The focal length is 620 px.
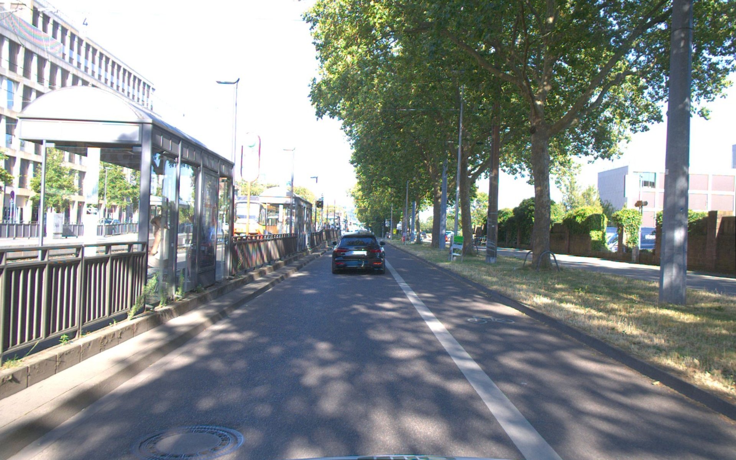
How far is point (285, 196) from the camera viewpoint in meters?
29.2

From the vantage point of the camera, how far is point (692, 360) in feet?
22.4

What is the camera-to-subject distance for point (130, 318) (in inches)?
311

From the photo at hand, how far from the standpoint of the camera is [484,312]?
11.6 metres

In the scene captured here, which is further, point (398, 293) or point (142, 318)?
point (398, 293)

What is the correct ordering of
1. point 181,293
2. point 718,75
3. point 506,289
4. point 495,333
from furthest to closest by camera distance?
1. point 718,75
2. point 506,289
3. point 181,293
4. point 495,333

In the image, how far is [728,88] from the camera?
83.5ft

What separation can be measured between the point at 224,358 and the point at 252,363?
559 mm

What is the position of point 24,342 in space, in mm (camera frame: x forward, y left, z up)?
(5430, 3068, -971)

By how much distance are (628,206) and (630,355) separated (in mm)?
31228

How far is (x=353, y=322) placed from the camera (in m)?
10.1

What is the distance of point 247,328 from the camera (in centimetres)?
940

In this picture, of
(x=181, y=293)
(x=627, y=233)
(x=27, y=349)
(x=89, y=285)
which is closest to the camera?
(x=27, y=349)

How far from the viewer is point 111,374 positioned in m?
5.93

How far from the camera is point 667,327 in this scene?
939cm

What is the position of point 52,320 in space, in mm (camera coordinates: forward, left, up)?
(5988, 3107, -870)

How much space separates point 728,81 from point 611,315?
65.0 feet

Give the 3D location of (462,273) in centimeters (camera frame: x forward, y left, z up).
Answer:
(1970, -282, -144)

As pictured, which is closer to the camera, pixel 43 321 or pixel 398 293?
pixel 43 321

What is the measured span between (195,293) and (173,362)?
4.08 meters

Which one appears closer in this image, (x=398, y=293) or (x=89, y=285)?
(x=89, y=285)

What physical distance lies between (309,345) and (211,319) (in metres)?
2.40

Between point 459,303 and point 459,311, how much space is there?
1458 millimetres
